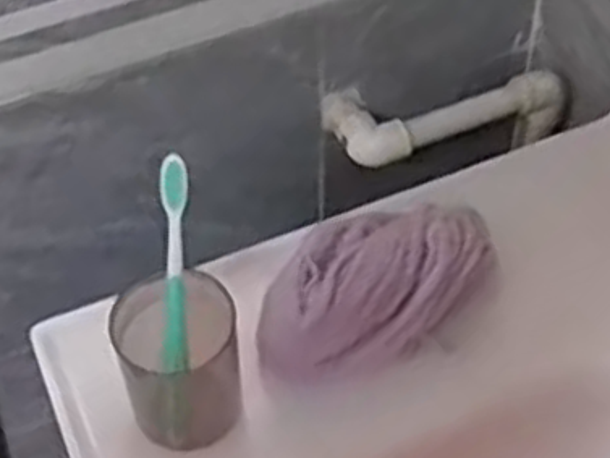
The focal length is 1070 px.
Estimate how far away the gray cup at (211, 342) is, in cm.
67.4
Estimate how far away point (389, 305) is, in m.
0.69
